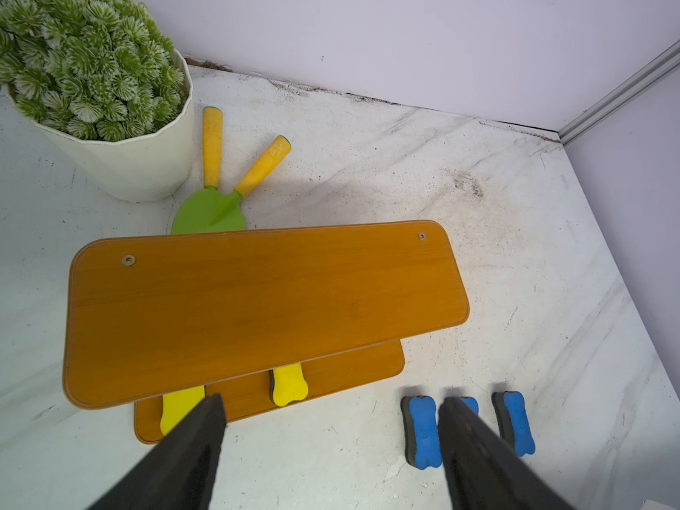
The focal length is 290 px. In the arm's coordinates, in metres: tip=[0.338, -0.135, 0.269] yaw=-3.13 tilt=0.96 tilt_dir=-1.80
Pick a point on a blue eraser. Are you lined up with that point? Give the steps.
Blue eraser: at (423, 452)
Where the gripper would land if it went straight down: (261, 403)
Gap right in the picture ≈ 0.186 m
Gap up in the picture ≈ -0.048 m
Picture right, in the arm's axes = (cos(yaw), sin(yaw)) = (cos(-3.13), sin(-3.13)) = (-1.000, -0.012)
Picture up, in the arm's axes = (-sin(yaw), cos(yaw)) = (0.012, -1.000)
Move = gap right × picture right + gap up × picture up = 0.186 × (-1.000, -0.012) + (-0.048) × (0.012, -1.000) = (-0.187, 0.046) m
Goal = tip + move = (0.338, -0.135) + (-0.187, 0.046) = (0.151, -0.089) m
Distance to move = √((-0.187)² + 0.046²) = 0.193 m
Lined up (within 0.02 m)? 0.193 ≥ 0.02, so no
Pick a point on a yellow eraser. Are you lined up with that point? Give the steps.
Yellow eraser: at (289, 386)
Where the gripper would land if it went straight down: (261, 403)
Gap right in the picture ≈ 0.025 m
Gap up in the picture ≈ 0.015 m
Picture right, in the arm's axes = (cos(yaw), sin(yaw)) = (cos(-3.13), sin(-3.13)) = (-1.000, -0.012)
Picture up, in the arm's axes = (-sin(yaw), cos(yaw)) = (0.012, -1.000)
Move = gap right × picture right + gap up × picture up = 0.025 × (-1.000, -0.012) + 0.015 × (0.012, -1.000) = (-0.025, -0.015) m
Goal = tip + move = (0.338, -0.135) + (-0.025, -0.015) = (0.313, -0.150) m
Distance to move = √((-0.025)² + (-0.015)²) = 0.029 m
Lined up (within 0.02 m)? 0.029 ≥ 0.02, so no
